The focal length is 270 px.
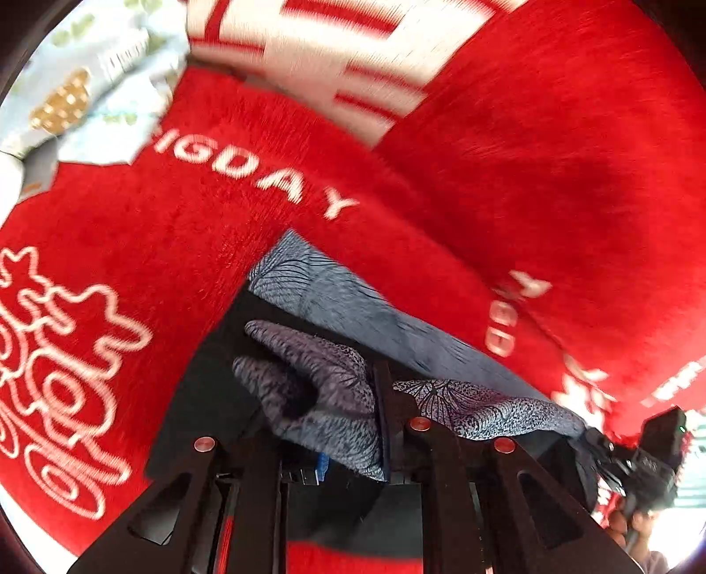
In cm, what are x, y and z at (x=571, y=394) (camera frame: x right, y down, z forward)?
(32.1, 13.9, 27.6)

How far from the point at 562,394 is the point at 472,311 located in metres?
0.231

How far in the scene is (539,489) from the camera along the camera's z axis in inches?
1.86

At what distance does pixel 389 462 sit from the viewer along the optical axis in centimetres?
7.3

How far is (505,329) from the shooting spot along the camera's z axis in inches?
8.90

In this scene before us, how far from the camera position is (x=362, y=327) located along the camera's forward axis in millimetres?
173

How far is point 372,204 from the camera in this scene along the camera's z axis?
18.3 cm

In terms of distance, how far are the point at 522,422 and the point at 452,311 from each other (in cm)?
10.1

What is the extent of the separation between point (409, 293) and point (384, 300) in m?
0.020

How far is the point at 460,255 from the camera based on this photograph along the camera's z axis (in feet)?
0.691

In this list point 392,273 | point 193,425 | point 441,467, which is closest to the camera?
point 441,467

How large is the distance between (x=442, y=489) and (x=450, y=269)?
175 mm

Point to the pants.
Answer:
[353, 305]

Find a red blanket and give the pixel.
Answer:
(176, 229)

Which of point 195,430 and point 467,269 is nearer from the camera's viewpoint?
point 195,430

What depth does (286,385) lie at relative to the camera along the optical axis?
108 mm

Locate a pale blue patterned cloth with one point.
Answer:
(88, 66)

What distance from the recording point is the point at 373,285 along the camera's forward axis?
0.582 ft

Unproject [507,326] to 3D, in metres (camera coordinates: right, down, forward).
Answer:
(0.152, 0.027, 0.228)

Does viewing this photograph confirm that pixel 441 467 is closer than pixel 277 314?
Yes
